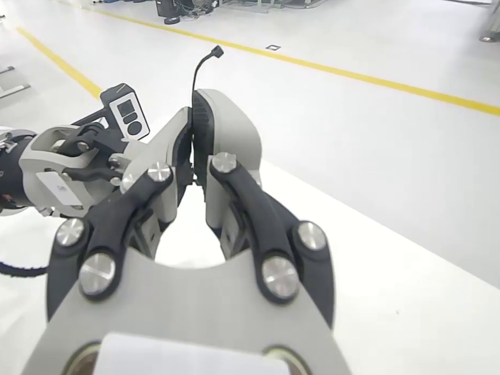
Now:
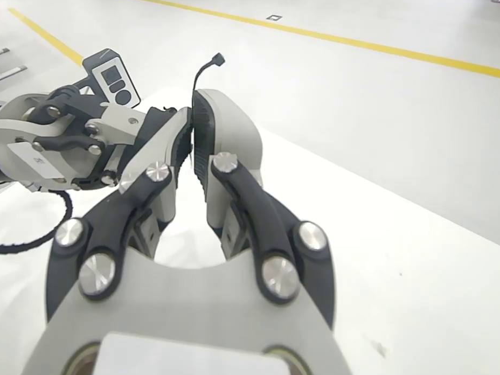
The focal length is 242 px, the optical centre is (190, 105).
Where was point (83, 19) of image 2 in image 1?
[88, 41]
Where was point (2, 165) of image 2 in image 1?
[29, 192]
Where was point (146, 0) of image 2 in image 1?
[150, 26]
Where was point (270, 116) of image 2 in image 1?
[268, 143]
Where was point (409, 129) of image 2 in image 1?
[407, 162]
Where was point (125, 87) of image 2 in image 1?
[137, 118]
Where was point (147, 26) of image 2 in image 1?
[150, 50]
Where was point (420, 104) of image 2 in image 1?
[416, 137]
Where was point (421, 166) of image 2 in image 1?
[420, 200]
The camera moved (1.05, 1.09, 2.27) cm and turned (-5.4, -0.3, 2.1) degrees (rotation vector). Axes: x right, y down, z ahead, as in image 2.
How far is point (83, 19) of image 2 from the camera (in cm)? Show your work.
Same point in image 1: (88, 41)
Lens distortion: small
Without the rotation = (88, 41) rotated by (5.4, 0.3, -2.1) degrees = (84, 20)
Disparity in x = 84 - 83 = 1 px, too small to triangulate
Depth ~ 330.6 cm
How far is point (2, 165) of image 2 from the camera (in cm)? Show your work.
Same point in image 1: (29, 192)
Lens distortion: small
Without the rotation = (29, 192) rotated by (5.4, 0.3, -2.1) degrees = (38, 172)
Disparity in x = 38 - 2 = 36 px
Pixels from centre = 38 - 190 = -152 px
Depth = (focal length * move right - pixels from centre * move ahead) / disparity = (242 * 1.05 - (-152) * 2.27) / 36 = (254.1 - (-345.04)) / 36 = 599.14 / 36 = 16.6 cm
